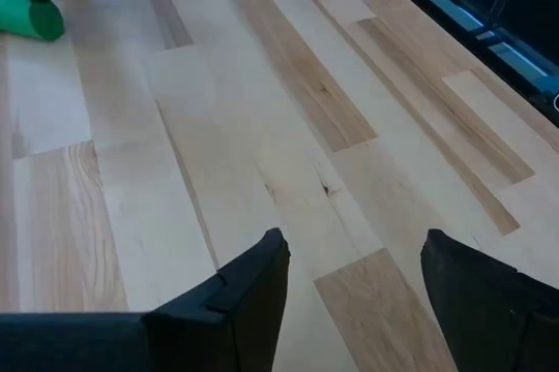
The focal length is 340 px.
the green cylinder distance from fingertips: 30 centimetres
